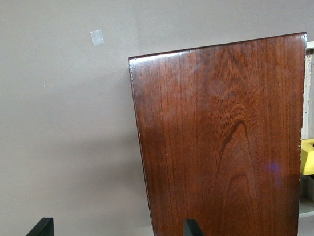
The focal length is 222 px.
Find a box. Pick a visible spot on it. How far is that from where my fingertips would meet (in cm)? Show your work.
Where the fingertips would meet: pixel (119, 223), depth: about 16.4 cm
Box: pixel (217, 143), depth: about 34.6 cm
Forward = object depth - fingertip depth = 34.6 - 16.4 = 18.2 cm
Right of the fingertips: about 14.2 cm
Down from the fingertips: about -5.7 cm
Distance = sqrt(forward^2 + right^2 + down^2) = sqrt(18.2^2 + 14.2^2 + (-5.7)^2) = 23.8 cm
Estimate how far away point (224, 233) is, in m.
0.387
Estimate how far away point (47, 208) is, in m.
0.594
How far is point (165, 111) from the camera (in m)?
0.332
